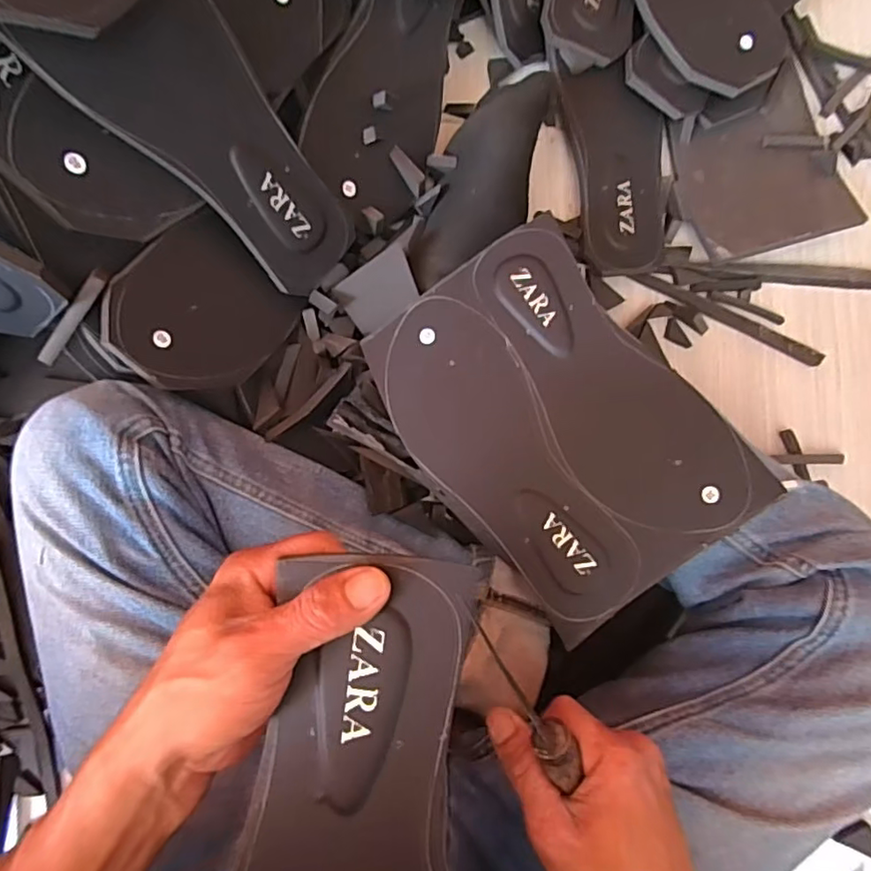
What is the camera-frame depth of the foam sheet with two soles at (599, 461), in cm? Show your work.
Edge pixels: (437, 285), (677, 568)
Physical span parallel to the image plane ≈ 26.1 cm
Apparent span = √((677 - 437)² + (568 - 285)²) = 371 px
Focal length ≈ 580 px
Distance from the camera = focal length × physical span / apparent span = 580 × 26.1 / 371 = 40.8 cm
